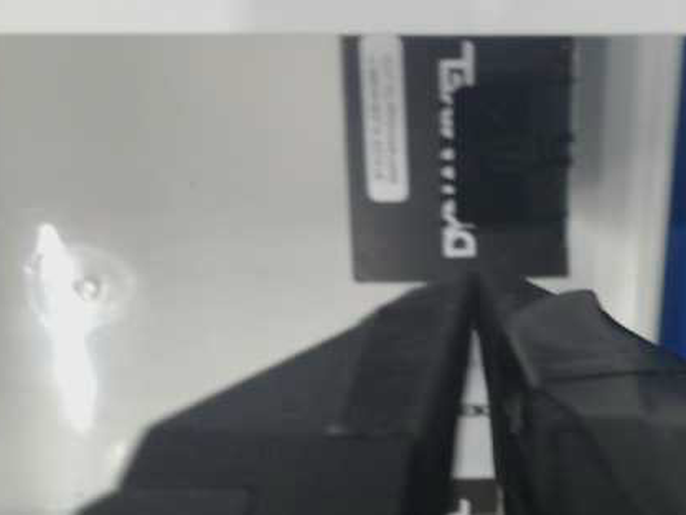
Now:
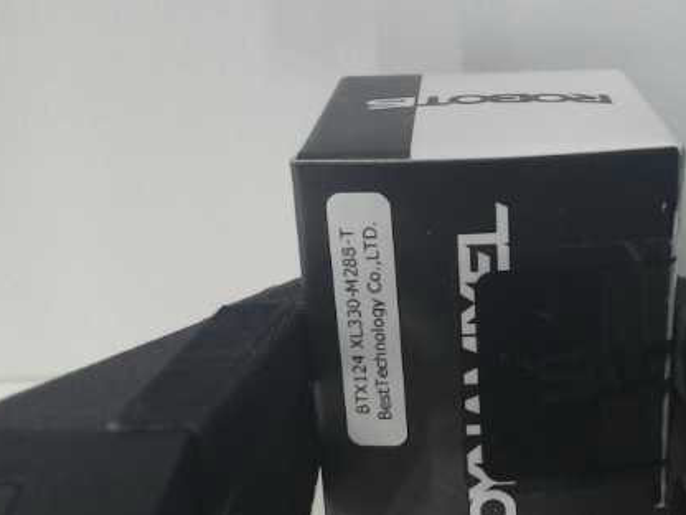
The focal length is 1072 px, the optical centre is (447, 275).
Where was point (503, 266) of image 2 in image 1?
moved
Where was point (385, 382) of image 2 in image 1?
moved
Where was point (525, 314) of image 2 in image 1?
moved
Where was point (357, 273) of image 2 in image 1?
moved
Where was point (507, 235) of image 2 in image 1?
moved
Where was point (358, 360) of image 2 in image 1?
moved
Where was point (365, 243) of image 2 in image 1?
moved
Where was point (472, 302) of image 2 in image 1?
moved
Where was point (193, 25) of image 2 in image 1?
out of view
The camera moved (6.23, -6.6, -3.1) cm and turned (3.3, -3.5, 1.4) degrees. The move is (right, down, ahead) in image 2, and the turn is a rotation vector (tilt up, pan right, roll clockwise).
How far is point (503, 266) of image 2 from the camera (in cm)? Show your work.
Match in image 1: it moved, so can't triangulate
Depth by eye ~ 12.9 cm
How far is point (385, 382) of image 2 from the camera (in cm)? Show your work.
Match in image 1: it moved, so can't triangulate
Depth by eye ~ 13.6 cm
